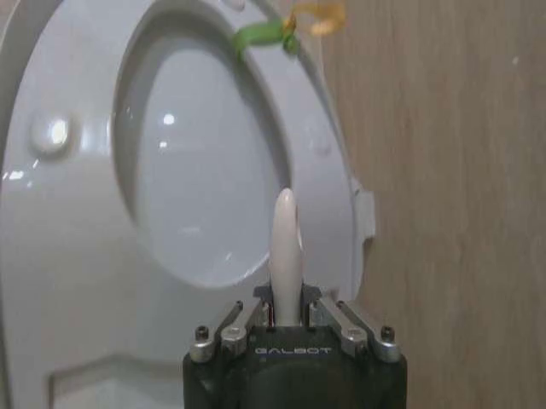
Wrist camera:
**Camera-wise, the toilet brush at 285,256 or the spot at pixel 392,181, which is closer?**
The toilet brush at 285,256

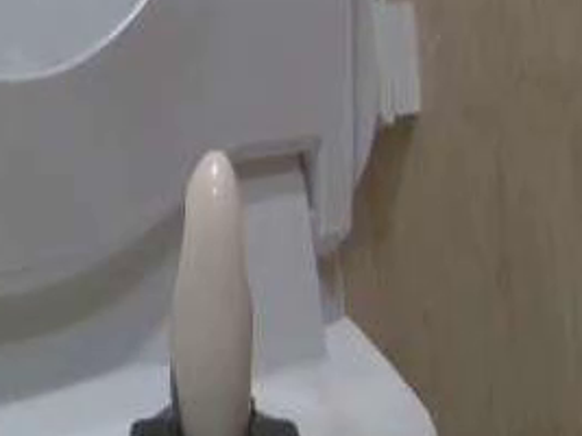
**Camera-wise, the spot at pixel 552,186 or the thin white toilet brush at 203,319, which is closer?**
The thin white toilet brush at 203,319

